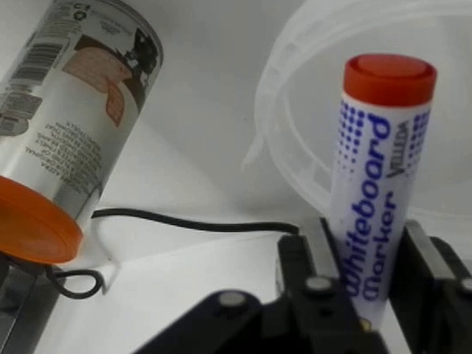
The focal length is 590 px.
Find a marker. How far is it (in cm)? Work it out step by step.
Location: (390, 80)
Edge pixels: (332, 181), (410, 196)
Size in pixels = √((410 − 332)² + (196 − 181)²) = 79 px
Real size ≈ 1.9 cm
Depth = focal length × real size / size in pixels = 590 × 1.9 / 79 = 14.2 cm
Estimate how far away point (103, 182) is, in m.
0.31
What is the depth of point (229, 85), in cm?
36.0
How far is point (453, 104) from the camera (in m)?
0.32
